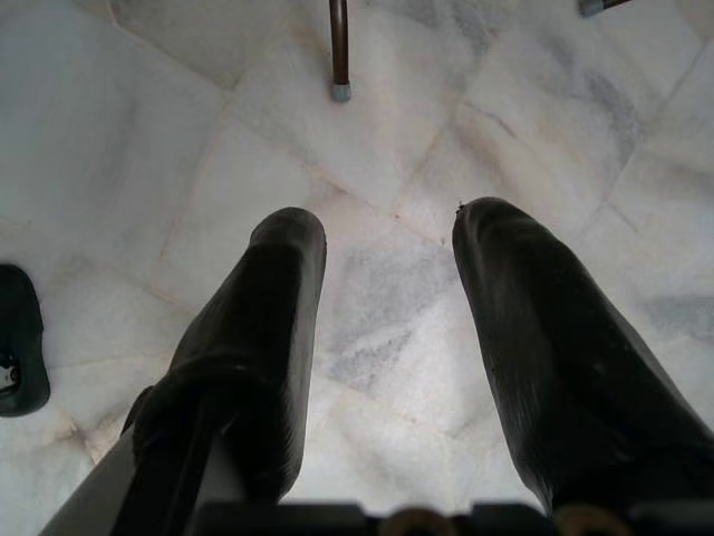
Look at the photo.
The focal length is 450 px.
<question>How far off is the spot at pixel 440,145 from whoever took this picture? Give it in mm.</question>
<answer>Approx. 671 millimetres</answer>
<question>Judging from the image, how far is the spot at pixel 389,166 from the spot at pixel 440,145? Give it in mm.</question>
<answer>Approx. 84 millimetres</answer>
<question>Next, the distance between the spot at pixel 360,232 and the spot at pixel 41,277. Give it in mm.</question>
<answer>Approx. 440 millimetres</answer>
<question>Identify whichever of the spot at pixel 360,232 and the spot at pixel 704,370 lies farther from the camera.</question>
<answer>The spot at pixel 704,370</answer>
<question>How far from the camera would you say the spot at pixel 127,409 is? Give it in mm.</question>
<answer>Approx. 627 millimetres</answer>
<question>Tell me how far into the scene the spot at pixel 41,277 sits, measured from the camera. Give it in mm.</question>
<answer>Approx. 602 millimetres</answer>
